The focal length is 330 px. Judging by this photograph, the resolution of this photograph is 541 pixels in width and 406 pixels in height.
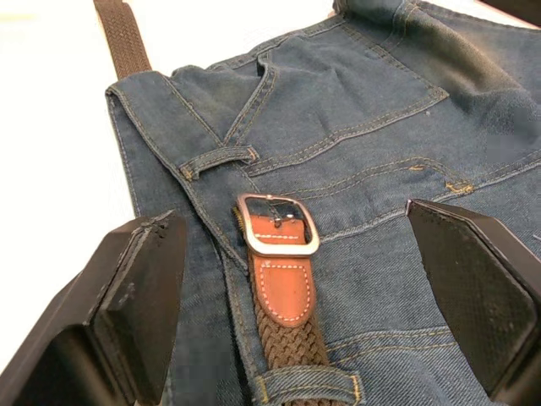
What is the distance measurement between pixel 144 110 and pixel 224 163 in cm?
8.2

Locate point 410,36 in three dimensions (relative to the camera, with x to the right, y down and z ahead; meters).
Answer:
(0.136, -0.161, 0.323)

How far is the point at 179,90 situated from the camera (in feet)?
0.89

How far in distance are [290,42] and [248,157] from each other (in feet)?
0.58

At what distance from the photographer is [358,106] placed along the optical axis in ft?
0.93

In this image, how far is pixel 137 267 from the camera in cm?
6.7

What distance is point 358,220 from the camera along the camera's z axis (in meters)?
0.21

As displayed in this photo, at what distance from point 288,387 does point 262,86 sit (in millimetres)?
224

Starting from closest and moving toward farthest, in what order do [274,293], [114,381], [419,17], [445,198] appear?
1. [114,381]
2. [274,293]
3. [445,198]
4. [419,17]

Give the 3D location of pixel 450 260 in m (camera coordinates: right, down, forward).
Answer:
(0.044, 0.014, 0.081)

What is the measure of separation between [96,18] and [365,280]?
404mm

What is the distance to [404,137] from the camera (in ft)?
0.85

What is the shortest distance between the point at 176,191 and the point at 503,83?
28.1 cm

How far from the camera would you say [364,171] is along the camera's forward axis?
9.24 inches

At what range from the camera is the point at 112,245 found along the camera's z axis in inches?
2.73

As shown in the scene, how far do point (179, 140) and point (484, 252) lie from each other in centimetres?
20.7

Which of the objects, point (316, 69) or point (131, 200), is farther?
point (316, 69)

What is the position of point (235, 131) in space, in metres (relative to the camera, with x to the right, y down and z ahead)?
(-0.027, -0.051, 0.246)

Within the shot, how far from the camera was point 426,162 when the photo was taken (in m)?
0.24

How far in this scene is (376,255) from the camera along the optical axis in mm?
193

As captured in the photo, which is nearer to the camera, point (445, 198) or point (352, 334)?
point (352, 334)

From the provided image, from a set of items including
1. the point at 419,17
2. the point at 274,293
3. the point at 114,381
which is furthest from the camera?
the point at 419,17
